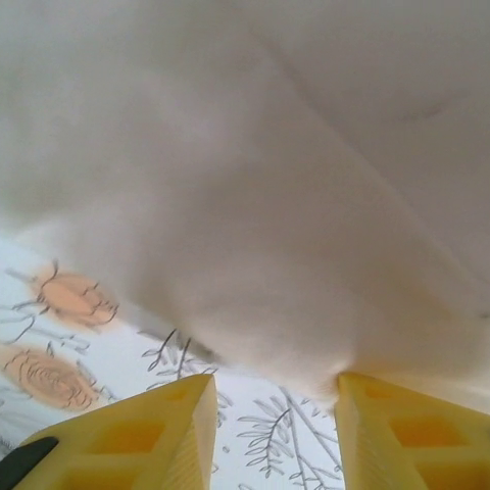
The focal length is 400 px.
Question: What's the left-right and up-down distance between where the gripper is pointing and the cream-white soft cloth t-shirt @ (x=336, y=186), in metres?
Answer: right 0.010 / up 0.051

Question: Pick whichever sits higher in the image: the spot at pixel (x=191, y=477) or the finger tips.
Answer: the finger tips

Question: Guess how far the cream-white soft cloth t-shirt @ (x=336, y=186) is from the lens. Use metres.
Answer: 0.070

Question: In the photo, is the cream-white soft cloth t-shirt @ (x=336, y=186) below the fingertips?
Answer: no

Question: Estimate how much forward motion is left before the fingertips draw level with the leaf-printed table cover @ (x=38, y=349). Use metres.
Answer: 0.017

